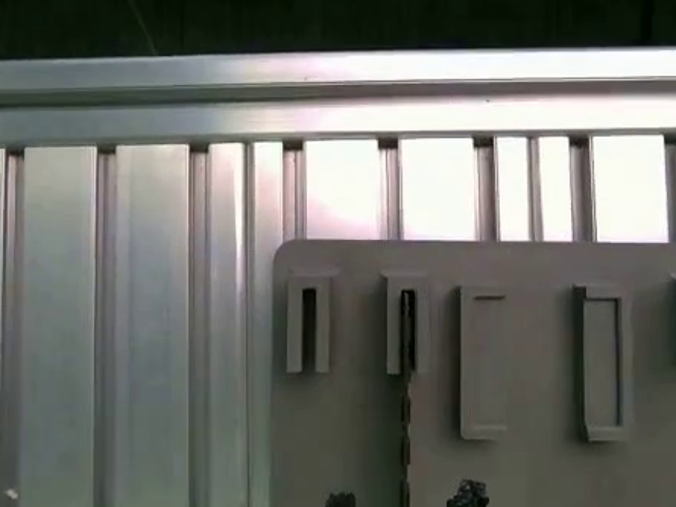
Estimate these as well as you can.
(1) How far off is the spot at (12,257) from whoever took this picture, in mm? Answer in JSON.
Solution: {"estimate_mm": 250}
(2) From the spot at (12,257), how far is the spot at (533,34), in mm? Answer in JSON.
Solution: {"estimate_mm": 979}
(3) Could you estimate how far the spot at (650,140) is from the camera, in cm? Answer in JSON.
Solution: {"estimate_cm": 24.8}
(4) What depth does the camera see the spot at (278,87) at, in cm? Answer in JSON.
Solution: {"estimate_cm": 24.9}
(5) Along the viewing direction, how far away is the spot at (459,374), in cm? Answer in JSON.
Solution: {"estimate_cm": 23.1}
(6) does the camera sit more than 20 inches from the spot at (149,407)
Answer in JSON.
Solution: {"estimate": false}
